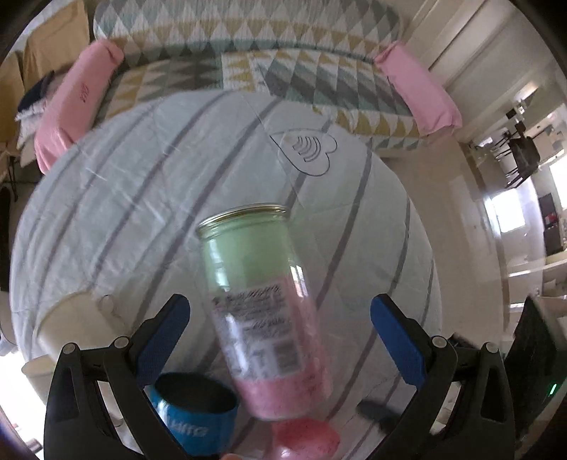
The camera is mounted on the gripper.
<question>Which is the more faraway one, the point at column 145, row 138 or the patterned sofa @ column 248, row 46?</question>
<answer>patterned sofa @ column 248, row 46</answer>
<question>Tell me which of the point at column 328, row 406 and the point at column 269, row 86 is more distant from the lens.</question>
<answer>point at column 269, row 86</answer>
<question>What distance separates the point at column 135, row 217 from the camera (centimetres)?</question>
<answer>16.2</answer>
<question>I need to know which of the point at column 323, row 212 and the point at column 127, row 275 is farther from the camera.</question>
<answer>point at column 323, row 212</answer>
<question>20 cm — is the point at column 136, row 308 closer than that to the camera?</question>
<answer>Yes.</answer>
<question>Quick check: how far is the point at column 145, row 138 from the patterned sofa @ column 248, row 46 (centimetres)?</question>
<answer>92.7</answer>
